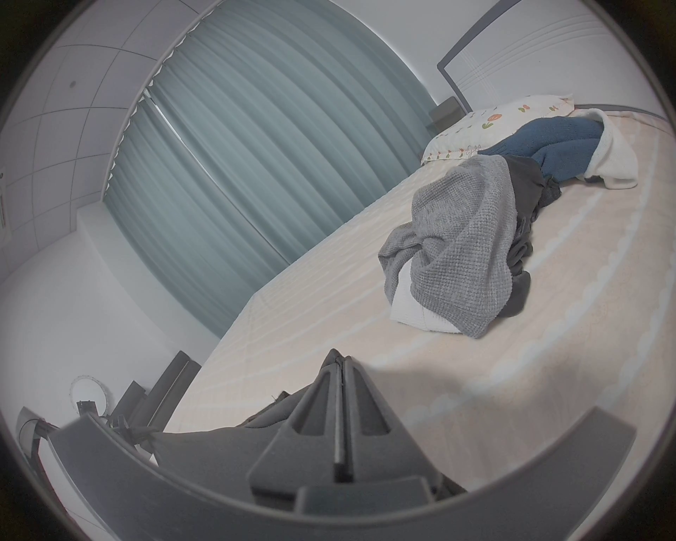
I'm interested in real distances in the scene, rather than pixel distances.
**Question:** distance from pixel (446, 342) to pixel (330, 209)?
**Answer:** Pixel (330, 209) lies at a distance from pixel (446, 342) of about 129.8 centimeters.

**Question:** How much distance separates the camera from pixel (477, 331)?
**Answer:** The camera sees pixel (477, 331) at a depth of 12.9 centimeters.

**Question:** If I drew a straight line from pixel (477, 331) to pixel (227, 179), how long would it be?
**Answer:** The vector from pixel (477, 331) to pixel (227, 179) has a length of 173.3 centimeters.

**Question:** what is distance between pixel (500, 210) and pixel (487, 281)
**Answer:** The estimated distance from pixel (487, 281) to pixel (500, 210) is 6.9 centimeters.

